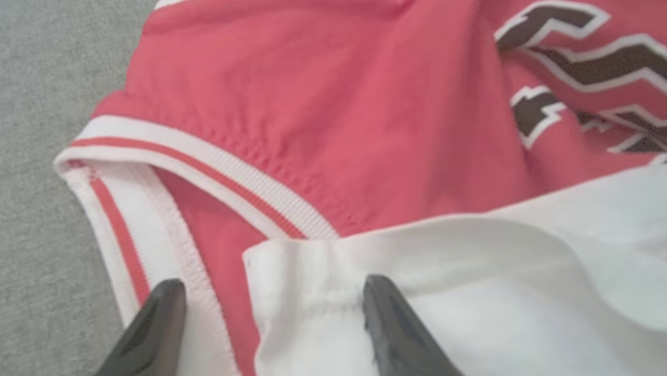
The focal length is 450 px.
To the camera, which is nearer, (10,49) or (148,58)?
(148,58)

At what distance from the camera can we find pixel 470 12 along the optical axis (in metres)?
0.12

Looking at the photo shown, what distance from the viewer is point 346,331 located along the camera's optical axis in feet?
0.31

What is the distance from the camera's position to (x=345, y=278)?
0.10 meters

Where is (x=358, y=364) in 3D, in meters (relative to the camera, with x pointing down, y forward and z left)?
(0.036, 0.091, -0.005)

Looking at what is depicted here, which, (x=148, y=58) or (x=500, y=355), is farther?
(x=148, y=58)

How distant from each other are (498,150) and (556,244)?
26 mm

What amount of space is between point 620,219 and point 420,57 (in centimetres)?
5.9

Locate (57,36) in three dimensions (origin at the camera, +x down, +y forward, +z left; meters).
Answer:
(-0.060, 0.172, 0.107)

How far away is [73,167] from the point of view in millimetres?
121

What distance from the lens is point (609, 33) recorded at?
0.394 feet

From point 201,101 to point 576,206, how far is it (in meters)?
0.10

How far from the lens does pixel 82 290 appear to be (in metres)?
0.10

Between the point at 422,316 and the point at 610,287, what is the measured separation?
37 mm

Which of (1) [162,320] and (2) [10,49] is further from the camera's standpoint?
(2) [10,49]

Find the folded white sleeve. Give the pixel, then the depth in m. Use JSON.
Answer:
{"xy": [513, 343], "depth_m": 0.094}

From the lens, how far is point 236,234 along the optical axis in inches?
4.36

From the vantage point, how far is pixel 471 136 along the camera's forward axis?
11.5cm
